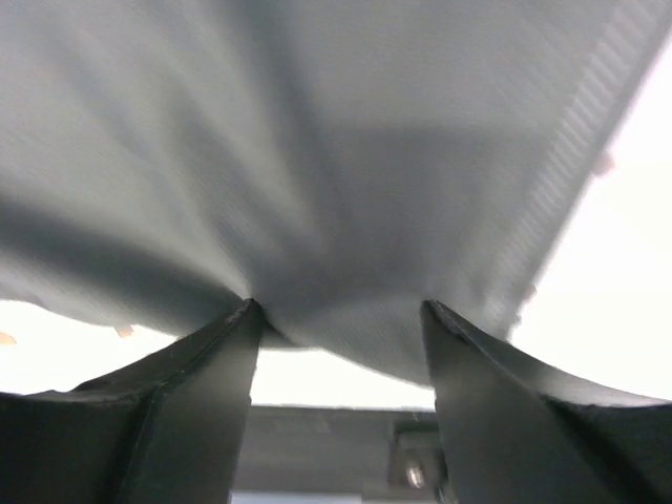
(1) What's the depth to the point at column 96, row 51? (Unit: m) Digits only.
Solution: 0.103
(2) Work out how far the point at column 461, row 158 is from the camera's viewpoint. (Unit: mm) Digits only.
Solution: 121
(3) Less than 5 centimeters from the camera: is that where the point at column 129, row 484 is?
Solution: No.
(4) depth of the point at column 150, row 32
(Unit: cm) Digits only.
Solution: 10.0
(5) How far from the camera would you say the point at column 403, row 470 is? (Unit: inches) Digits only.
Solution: 9.6
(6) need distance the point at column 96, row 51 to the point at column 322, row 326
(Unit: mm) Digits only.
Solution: 109
